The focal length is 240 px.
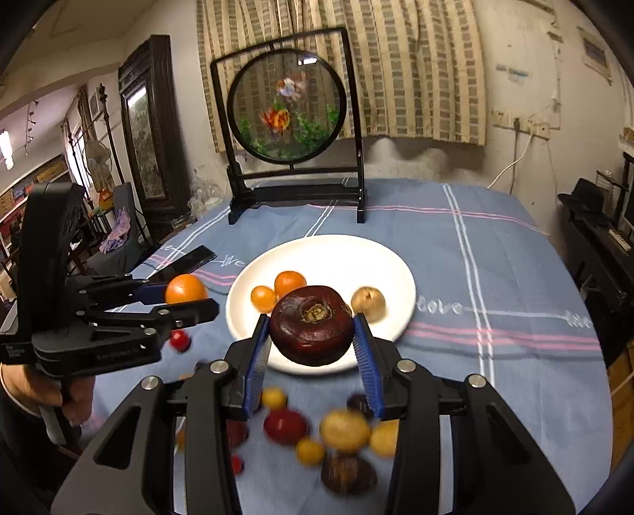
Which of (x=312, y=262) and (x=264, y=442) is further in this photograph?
(x=312, y=262)

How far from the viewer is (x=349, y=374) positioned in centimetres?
24.4

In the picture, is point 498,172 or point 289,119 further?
point 498,172

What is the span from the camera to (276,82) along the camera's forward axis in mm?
451

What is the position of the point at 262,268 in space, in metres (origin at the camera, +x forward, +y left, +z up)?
(0.395, 0.085, -0.016)

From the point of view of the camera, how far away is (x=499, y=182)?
33.84 inches

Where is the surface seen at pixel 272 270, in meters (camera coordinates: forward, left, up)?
(0.400, 0.069, -0.020)

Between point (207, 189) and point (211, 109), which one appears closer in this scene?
point (211, 109)

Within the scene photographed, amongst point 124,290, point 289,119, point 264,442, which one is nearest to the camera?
point 124,290

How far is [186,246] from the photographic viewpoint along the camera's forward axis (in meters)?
0.53

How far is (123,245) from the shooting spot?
5.157 feet

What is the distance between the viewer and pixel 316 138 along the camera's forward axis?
20.38 inches

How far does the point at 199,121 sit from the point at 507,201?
1677 mm

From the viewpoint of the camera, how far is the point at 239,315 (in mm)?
316

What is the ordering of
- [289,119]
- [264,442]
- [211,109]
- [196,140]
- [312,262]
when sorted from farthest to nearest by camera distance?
[196,140] > [211,109] > [289,119] > [312,262] > [264,442]

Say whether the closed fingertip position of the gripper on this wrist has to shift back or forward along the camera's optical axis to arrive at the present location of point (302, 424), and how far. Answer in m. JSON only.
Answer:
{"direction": "forward", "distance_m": 0.052}

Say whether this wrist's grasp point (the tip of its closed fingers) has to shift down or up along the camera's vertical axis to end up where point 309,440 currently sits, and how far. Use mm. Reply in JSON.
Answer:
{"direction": "down", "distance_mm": 124}

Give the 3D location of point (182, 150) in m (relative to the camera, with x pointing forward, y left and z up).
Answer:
(1.445, 0.944, 0.777)

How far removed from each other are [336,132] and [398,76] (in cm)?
62.6

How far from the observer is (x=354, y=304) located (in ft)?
0.95

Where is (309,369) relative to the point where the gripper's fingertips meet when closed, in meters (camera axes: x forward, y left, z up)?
(0.092, 0.005, -0.072)

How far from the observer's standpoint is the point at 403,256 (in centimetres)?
39.5

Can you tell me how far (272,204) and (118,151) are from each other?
1.97 metres

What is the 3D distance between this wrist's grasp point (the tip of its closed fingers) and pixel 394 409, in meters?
0.07

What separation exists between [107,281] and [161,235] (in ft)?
6.33

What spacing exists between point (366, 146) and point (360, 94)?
0.27m

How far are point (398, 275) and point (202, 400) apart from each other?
0.31m
